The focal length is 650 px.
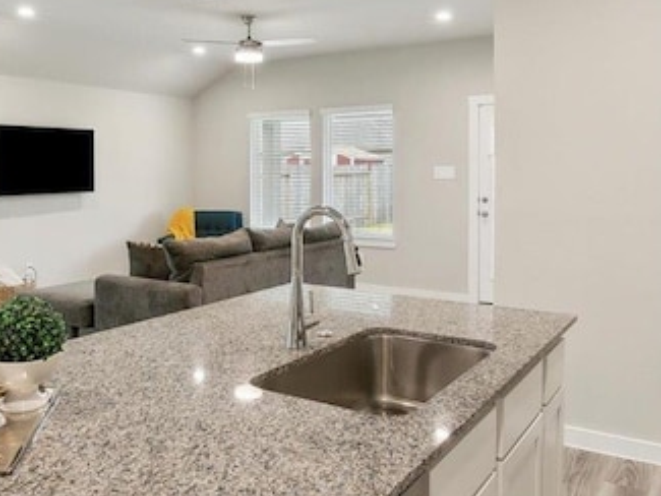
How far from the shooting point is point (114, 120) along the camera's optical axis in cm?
734

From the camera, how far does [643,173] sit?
10.2 ft

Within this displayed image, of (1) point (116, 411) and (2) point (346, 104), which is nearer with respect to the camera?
(1) point (116, 411)

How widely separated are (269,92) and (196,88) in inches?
43.3

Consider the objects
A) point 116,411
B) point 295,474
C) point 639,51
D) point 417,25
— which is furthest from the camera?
point 417,25

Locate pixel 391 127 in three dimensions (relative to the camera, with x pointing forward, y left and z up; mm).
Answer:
(7032, -643, 1321)

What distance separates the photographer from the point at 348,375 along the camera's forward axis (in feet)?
6.41

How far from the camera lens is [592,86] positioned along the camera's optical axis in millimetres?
3169

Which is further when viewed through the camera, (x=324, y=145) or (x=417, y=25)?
(x=324, y=145)

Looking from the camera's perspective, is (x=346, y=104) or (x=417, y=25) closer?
(x=417, y=25)

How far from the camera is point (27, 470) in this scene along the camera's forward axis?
106 cm

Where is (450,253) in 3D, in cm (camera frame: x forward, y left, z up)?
(681, -120, -3)

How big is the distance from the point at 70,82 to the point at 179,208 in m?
2.21

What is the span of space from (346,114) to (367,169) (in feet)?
2.18

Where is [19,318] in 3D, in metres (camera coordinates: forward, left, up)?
(1.24, 0.61, -0.13)

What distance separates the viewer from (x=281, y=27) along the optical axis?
5.91 meters

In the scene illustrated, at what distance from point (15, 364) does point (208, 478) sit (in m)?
0.46

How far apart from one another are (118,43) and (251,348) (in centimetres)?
539

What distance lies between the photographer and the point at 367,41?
6609 millimetres

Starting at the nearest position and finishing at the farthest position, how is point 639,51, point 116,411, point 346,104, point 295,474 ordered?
point 295,474 → point 116,411 → point 639,51 → point 346,104

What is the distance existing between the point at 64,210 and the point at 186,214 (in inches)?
58.7

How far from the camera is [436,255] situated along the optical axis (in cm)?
688

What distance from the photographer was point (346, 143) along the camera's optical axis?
7.37 metres
